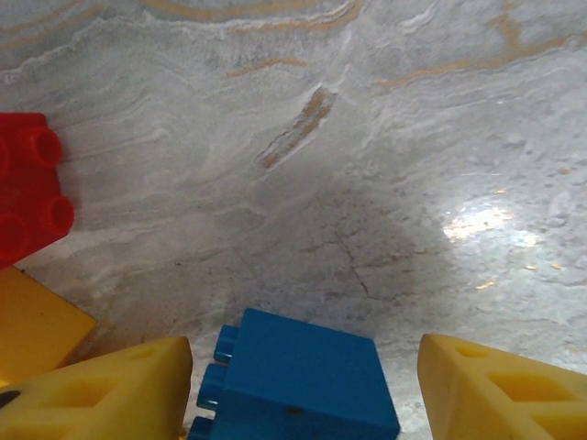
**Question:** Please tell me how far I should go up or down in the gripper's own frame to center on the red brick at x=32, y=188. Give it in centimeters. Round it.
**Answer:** 4 centimeters up

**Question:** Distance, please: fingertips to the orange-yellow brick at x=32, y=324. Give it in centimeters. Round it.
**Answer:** approximately 7 centimeters

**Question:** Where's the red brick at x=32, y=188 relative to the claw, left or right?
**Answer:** left

